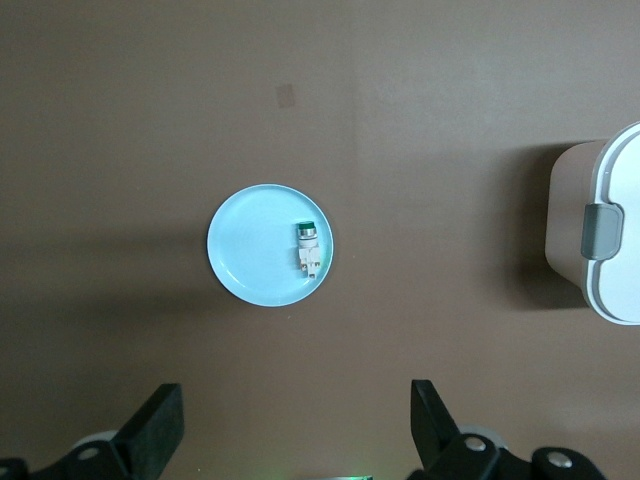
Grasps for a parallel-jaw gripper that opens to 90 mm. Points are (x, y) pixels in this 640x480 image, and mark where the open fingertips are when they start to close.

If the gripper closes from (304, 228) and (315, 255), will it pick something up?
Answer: No

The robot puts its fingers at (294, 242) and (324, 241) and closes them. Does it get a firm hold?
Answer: Yes

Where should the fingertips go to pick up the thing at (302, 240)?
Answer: [[293, 248], [326, 246]]

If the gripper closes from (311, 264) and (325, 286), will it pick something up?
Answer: No

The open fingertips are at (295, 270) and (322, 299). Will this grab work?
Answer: No

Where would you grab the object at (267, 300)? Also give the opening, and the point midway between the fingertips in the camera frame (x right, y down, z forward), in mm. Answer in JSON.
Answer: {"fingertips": [[276, 289], [277, 309]], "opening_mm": 32, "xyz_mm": [-71, 85, 599]}

